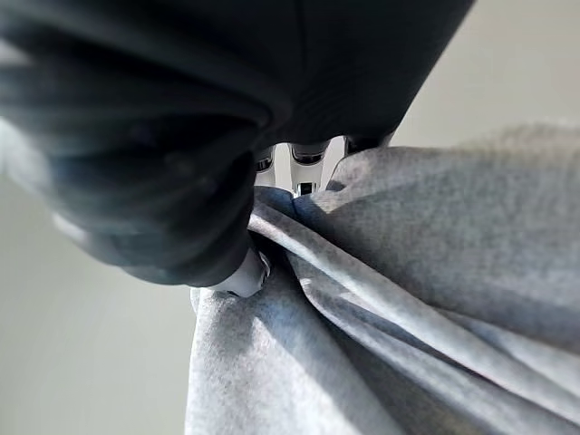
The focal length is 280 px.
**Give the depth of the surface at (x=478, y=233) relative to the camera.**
about 9.7 cm

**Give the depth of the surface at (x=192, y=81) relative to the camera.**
about 4.9 cm

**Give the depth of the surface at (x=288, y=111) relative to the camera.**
about 7.3 cm

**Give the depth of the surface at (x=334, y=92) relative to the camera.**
about 7.3 cm

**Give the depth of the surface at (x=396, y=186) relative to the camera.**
about 10.2 cm

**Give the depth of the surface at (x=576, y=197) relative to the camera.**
about 8.6 cm

